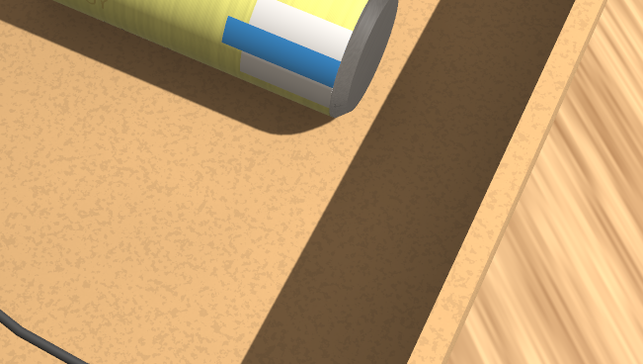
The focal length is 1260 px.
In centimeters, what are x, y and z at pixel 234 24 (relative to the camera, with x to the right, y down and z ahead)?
(-3.0, -5.4, 43.6)

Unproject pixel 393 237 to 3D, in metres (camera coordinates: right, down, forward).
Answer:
(0.025, 0.020, 0.441)

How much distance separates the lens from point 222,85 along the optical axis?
1.548 feet

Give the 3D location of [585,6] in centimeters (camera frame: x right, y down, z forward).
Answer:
(8.5, -5.7, 41.2)

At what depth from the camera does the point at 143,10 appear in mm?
446

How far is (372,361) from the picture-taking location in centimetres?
41.4

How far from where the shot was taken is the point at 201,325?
1.364 feet

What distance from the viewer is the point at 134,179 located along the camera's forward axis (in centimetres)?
44.5

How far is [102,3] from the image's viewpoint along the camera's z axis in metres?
0.452

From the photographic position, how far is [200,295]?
422mm

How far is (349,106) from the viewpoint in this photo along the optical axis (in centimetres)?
45.0

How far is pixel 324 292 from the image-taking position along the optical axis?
0.427 metres
